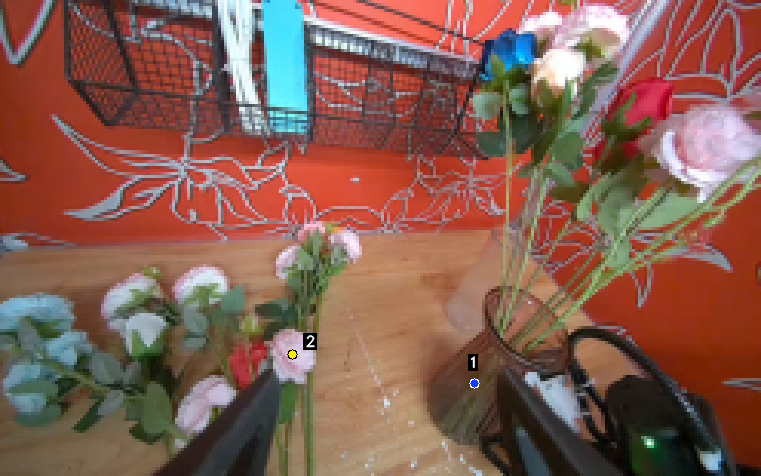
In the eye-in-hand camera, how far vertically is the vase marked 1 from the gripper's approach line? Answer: Target offset 23.3 cm down.
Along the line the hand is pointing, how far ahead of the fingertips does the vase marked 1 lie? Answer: That'd be 16.1 cm.
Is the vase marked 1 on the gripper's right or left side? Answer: right
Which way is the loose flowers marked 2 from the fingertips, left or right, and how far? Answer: Looks like 12.2 cm left.
